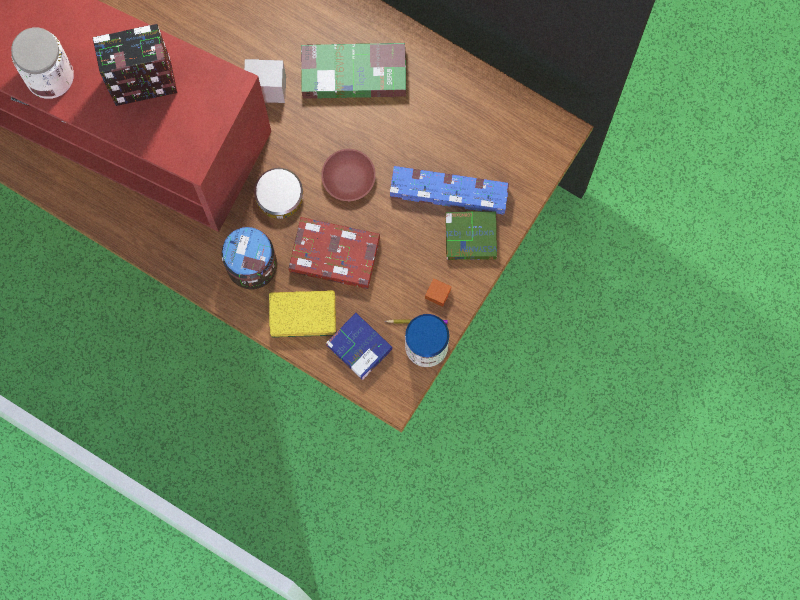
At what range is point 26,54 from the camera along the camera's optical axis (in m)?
3.017

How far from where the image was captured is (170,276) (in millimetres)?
3414

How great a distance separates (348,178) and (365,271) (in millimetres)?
179

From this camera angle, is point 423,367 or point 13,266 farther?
point 13,266

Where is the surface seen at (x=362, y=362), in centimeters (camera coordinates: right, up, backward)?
(-6.4, -10.7, -335.4)

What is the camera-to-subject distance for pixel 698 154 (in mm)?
4185

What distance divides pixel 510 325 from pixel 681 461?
453mm

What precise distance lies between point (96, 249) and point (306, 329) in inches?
36.78

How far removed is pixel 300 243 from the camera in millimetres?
3390

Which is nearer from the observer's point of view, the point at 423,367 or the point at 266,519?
the point at 423,367

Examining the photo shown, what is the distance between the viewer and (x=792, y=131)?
4195mm

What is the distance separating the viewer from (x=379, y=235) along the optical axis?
3.394 m

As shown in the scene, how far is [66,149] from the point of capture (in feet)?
11.300

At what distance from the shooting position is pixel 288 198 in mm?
3404

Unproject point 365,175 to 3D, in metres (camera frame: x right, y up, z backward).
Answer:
(-0.061, 0.219, -3.443)

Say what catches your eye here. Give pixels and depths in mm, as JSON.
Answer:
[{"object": "can", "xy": [426, 340], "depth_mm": 3279}, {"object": "jar", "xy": [249, 258], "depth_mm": 3301}]

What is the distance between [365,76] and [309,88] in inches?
3.96

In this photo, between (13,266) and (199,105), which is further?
(13,266)
